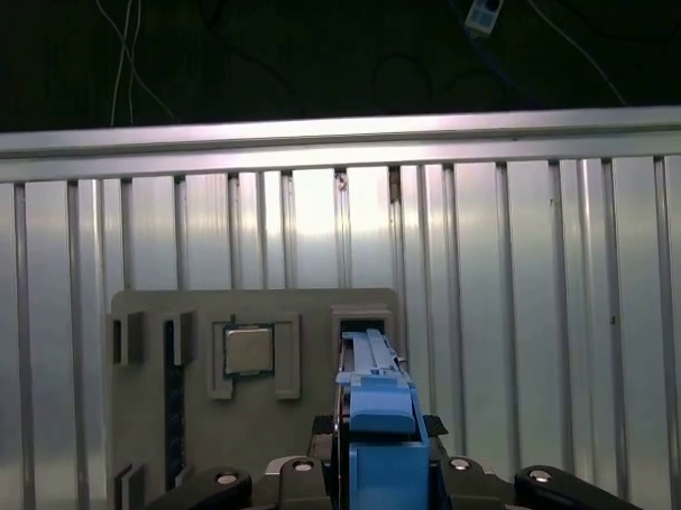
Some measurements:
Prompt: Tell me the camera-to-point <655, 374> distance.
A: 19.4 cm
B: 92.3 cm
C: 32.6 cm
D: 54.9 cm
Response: C

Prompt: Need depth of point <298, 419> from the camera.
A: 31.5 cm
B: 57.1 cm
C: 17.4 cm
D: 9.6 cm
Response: A

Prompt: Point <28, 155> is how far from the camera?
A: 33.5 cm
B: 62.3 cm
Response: A

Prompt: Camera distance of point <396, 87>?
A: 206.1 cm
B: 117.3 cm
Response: B

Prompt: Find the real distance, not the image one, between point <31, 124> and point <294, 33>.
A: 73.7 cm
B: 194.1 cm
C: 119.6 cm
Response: A

